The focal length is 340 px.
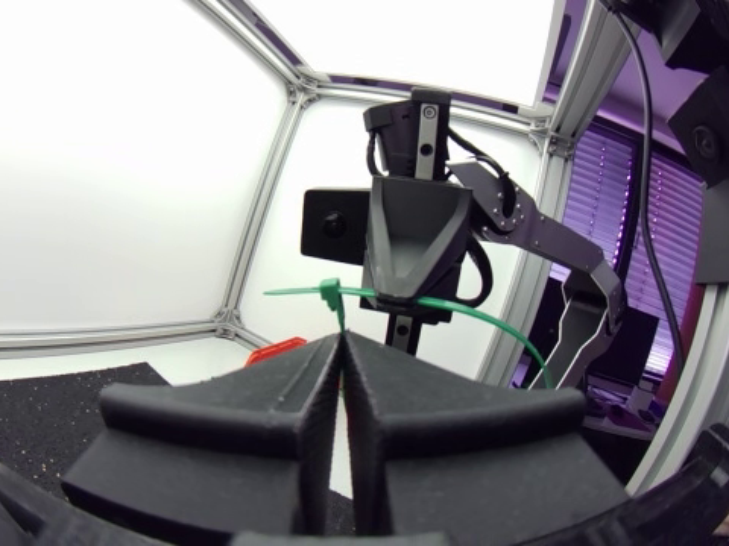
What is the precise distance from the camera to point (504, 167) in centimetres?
76.0

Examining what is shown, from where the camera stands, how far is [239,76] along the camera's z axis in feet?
2.31

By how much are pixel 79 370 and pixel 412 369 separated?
2.173 feet

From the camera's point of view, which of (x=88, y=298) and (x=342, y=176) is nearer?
(x=88, y=298)

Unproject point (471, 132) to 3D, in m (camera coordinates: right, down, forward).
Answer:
(0.273, -0.346, 0.784)

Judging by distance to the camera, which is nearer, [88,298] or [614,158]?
[88,298]

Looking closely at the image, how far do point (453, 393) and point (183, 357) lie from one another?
31.58 inches

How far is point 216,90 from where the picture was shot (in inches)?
26.00

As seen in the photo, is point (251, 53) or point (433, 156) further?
point (251, 53)

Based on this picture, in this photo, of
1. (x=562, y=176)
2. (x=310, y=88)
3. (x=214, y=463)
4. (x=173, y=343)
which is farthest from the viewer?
(x=310, y=88)

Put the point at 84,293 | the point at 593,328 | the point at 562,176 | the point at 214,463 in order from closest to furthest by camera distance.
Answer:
the point at 214,463, the point at 593,328, the point at 84,293, the point at 562,176

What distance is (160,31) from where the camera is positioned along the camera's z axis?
456 mm

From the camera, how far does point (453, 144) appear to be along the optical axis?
796 millimetres

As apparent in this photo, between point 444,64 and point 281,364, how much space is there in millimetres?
748

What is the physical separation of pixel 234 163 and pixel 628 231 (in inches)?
101.68

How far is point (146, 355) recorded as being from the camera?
2.071 feet

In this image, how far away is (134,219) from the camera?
59.2 centimetres

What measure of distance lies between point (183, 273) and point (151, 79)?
473 millimetres

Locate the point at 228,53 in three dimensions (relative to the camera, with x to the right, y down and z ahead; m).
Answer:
(-0.312, -0.510, 0.640)

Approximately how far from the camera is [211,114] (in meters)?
0.68

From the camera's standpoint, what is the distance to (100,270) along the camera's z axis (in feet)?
1.79

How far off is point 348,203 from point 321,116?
2.699 ft

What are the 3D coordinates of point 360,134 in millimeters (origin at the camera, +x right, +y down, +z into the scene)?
(-7, -372, 873)
